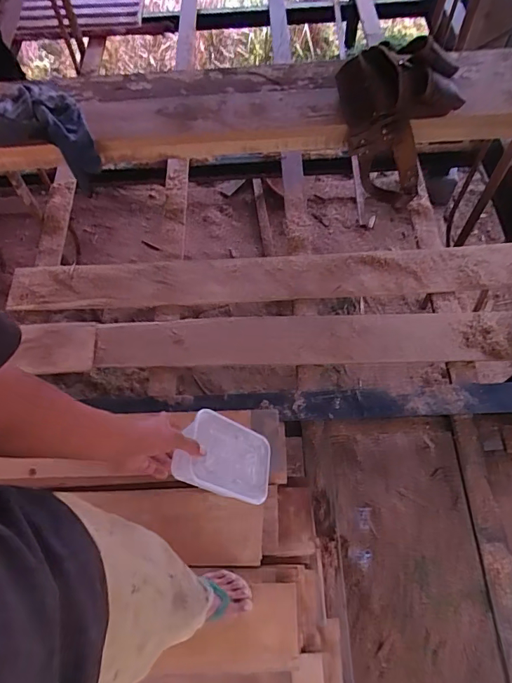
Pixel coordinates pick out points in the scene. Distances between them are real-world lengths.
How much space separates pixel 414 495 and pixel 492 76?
181.6cm

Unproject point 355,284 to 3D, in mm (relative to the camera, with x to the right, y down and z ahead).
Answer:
(394, -225, 1753)

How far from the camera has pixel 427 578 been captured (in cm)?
209.6

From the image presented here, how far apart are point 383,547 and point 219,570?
1.28 m

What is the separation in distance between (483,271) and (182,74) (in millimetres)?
1264

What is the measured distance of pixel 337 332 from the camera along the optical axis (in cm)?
160.1

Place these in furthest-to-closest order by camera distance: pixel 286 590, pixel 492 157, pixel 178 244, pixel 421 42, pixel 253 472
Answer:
pixel 492 157 → pixel 178 244 → pixel 286 590 → pixel 421 42 → pixel 253 472

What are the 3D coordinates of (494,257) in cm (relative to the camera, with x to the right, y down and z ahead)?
(92.9, -32.9, 173.0)

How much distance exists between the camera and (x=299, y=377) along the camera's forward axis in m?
1.52

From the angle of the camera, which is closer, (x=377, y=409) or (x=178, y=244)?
(x=377, y=409)

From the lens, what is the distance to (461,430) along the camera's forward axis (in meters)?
1.53

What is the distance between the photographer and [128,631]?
1.713 ft

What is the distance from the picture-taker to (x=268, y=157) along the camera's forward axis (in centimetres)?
207.1

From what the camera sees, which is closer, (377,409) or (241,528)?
(241,528)

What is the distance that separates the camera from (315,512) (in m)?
1.44

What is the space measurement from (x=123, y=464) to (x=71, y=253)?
1576 mm

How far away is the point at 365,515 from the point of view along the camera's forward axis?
2251 mm

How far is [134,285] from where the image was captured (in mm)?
1744

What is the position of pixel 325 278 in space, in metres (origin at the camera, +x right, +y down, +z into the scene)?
(0.263, -0.236, 1.674)

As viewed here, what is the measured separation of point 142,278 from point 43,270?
1.337ft

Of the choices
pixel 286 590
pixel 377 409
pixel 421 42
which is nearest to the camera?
pixel 421 42

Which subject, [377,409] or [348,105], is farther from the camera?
[377,409]

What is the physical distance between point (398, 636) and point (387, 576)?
0.799 ft
